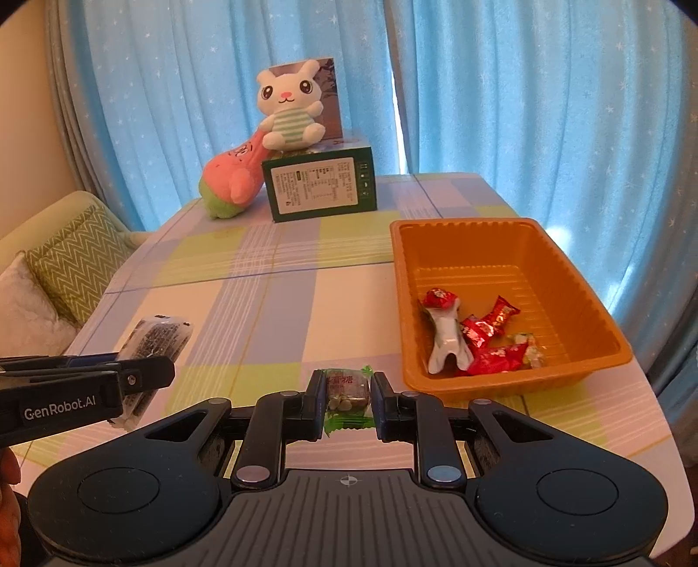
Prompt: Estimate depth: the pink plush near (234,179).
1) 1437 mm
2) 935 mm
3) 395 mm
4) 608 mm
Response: 4

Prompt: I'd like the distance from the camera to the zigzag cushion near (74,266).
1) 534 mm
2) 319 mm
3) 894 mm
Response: 3

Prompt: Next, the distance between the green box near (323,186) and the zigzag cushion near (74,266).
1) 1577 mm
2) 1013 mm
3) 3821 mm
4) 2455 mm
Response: 2

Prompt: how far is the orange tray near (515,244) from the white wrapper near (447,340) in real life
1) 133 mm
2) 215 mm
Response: 2

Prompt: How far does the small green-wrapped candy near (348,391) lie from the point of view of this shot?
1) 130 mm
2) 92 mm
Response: 1

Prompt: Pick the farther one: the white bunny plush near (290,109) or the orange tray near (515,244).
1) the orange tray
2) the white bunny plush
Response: 2

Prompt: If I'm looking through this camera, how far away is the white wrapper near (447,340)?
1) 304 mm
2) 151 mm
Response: 1

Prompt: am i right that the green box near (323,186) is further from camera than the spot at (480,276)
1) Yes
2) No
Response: 1

